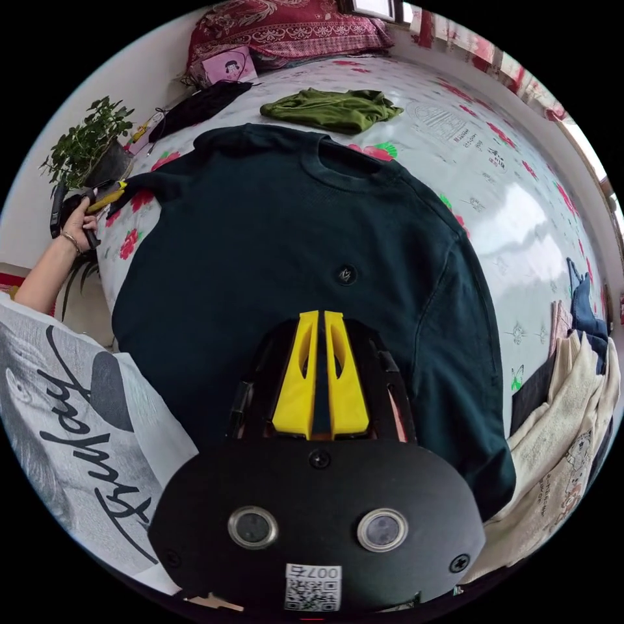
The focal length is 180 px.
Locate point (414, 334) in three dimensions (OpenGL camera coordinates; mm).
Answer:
(122, -19, -198)

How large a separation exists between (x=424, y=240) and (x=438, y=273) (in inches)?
1.88

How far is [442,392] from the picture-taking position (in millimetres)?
183

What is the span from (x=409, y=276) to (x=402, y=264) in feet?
0.060

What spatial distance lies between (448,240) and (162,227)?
1.597 feet

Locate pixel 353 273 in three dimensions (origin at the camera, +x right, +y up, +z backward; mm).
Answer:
(50, 54, -216)

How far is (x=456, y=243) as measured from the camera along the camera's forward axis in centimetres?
19.8

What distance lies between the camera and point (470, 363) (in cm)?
19.3

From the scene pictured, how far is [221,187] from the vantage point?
24.1 centimetres

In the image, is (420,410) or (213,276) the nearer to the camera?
(420,410)

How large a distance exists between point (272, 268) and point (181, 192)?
266mm

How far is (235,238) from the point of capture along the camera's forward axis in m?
0.234

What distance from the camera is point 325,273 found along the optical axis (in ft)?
0.721

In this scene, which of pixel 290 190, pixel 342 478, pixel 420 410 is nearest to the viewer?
pixel 342 478

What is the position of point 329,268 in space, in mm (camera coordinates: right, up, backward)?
(22, 62, -220)

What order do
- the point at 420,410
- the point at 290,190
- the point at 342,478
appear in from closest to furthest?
the point at 342,478 → the point at 420,410 → the point at 290,190

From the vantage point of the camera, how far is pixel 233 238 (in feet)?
0.770

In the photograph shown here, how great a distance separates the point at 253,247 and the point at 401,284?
20.0cm

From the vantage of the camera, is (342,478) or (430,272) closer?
(342,478)

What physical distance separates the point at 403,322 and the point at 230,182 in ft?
1.124

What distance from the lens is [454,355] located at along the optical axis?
0.195m

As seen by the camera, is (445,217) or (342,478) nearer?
(342,478)

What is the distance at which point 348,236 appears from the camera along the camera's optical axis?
22.0cm
